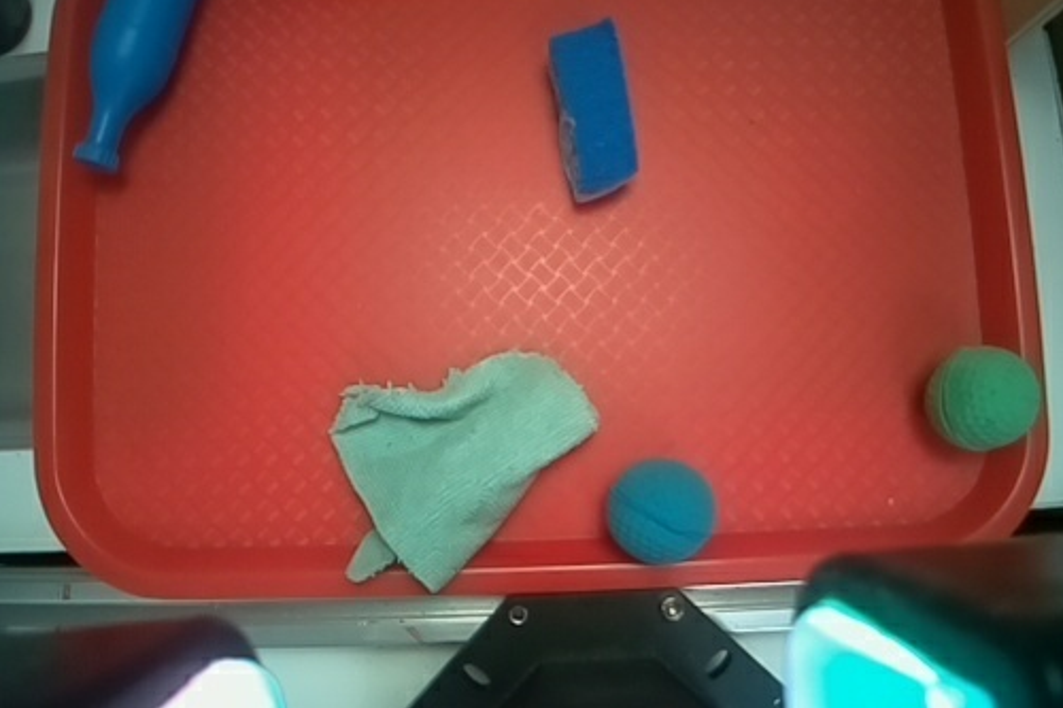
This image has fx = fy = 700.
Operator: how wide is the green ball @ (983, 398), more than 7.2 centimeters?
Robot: No
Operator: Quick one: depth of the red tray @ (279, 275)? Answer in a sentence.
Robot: In this image, the depth of the red tray @ (279, 275) is roughly 28.8 centimeters.
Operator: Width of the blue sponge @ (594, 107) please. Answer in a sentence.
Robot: A gripper closing on the blue sponge @ (594, 107) needs an opening of about 2.9 centimeters.
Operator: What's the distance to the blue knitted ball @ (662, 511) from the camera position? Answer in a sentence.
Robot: The estimated depth of the blue knitted ball @ (662, 511) from the camera is 26.5 centimeters.
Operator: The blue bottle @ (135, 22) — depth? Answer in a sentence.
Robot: The camera sees the blue bottle @ (135, 22) at a depth of 27.0 centimeters.
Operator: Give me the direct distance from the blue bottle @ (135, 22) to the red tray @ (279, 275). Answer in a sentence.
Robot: distance from the blue bottle @ (135, 22) to the red tray @ (279, 275) is roughly 11.8 centimeters
